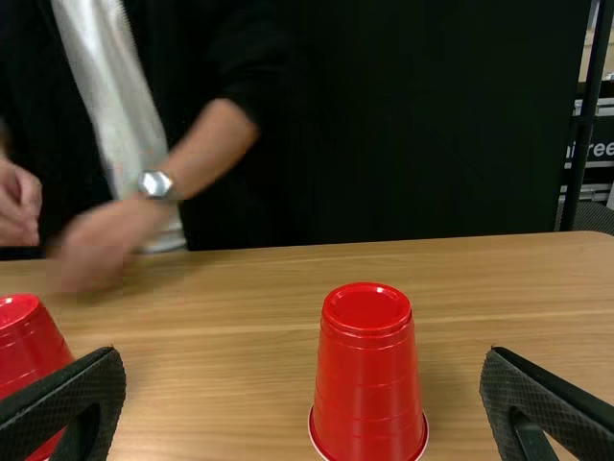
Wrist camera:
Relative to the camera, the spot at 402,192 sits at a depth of 843 millimeters.
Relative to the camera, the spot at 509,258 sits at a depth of 549 millimeters.
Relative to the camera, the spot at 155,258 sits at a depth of 643 millimeters.
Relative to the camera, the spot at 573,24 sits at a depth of 795 millimeters.
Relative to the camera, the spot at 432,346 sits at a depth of 386 millimeters.
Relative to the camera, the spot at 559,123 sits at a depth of 862 millimeters.
